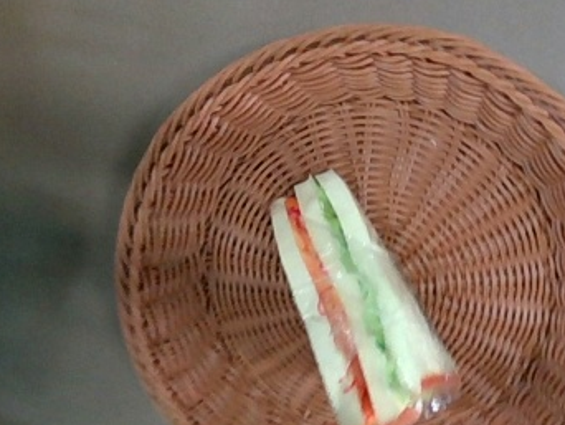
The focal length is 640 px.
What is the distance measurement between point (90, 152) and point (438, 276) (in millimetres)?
234

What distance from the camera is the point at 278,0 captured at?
0.386 metres

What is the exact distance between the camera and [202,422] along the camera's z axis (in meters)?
0.393

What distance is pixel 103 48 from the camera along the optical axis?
41.5 cm

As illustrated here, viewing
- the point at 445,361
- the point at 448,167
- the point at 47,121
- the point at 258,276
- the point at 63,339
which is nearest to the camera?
the point at 445,361

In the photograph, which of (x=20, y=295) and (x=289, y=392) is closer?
(x=289, y=392)

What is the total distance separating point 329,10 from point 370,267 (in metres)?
0.155

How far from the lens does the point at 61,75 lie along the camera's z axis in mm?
425

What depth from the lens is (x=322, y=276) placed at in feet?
1.078

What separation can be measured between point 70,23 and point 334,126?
6.86 inches

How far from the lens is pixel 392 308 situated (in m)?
0.306

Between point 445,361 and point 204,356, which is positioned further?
point 204,356

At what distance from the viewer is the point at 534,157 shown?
339 mm

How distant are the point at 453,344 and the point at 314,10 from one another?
214mm

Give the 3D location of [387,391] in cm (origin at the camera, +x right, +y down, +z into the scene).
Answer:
(4.8, 8.1, 28.2)

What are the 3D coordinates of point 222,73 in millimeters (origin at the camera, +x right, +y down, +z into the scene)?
(-30, -71, 345)

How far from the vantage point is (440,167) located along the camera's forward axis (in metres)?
0.365

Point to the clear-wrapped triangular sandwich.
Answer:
(359,310)
